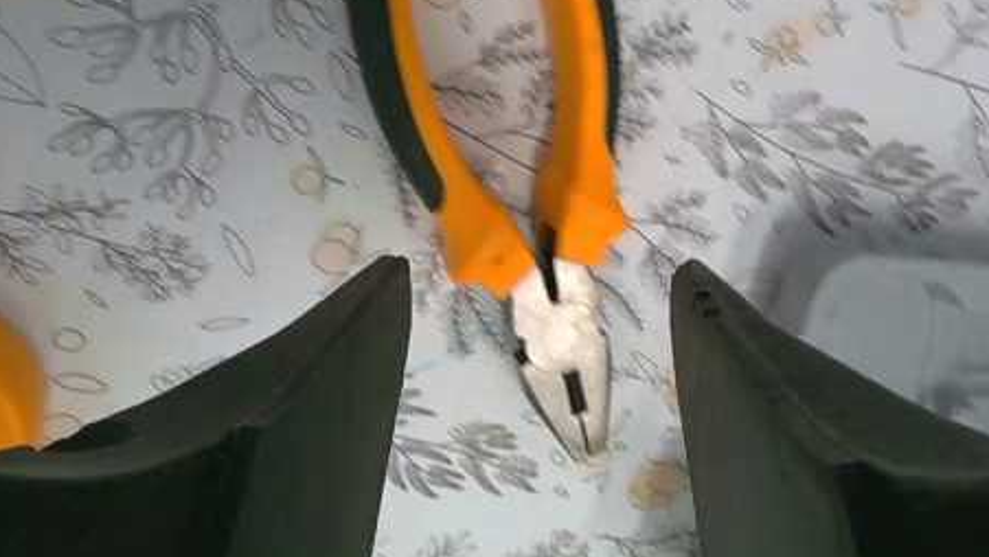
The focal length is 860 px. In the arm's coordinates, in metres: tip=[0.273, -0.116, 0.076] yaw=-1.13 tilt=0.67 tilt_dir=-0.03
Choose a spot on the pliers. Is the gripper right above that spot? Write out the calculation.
Pliers: at (544, 281)
Where the gripper would land: (462, 192)
Gap right in the image ≈ 0.021 m
Gap up in the image ≈ -0.026 m
Image right, in the arm's axes = (cos(yaw), sin(yaw)) = (cos(-1.13), sin(-1.13)) = (0.427, -0.904)
Image up, in the arm's axes = (-sin(yaw), cos(yaw)) = (0.904, 0.427)
Move = gap right × image right + gap up × image up = 0.021 × (0.427, -0.904) + (-0.026) × (0.904, 0.427) = (-0.015, -0.030) m
Target = tip + move = (0.273, -0.116) + (-0.015, -0.030) = (0.258, -0.146) m
Length of the move = √((-0.015)² + (-0.030)²) = 0.034 m
Lined up (within 0.02 m)? 0.034 ≥ 0.02, so no
